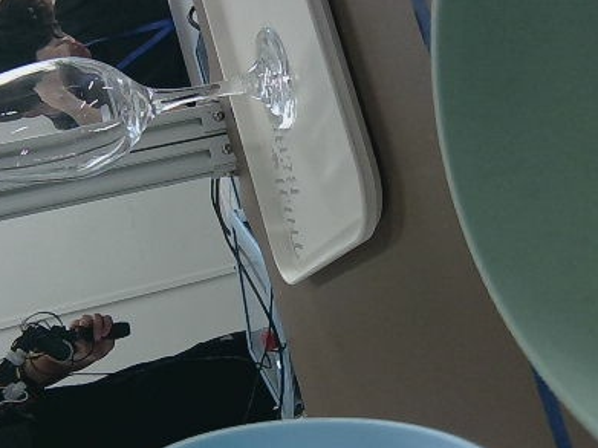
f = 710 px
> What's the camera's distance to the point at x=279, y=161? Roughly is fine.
0.53 m
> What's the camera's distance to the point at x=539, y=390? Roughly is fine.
0.27 m
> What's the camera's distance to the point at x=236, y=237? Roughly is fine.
1.16 m
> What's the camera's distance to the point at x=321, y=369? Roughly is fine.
0.55 m
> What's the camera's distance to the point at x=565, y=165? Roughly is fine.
0.18 m
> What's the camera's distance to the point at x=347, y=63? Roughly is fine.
0.37 m
